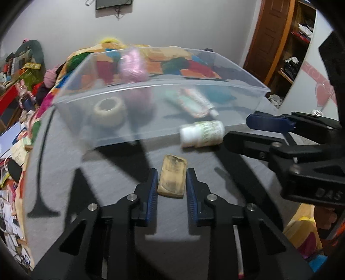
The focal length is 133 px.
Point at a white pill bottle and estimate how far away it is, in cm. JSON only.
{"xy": [201, 133], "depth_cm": 13.5}
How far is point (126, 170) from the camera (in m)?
0.127
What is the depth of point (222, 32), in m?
1.390
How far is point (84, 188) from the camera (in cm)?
10.6
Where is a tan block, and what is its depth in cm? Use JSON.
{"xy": [172, 178], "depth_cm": 11.9}
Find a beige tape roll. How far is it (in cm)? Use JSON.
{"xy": [109, 111], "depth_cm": 10.6}
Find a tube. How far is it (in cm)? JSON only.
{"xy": [203, 101], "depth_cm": 13.2}
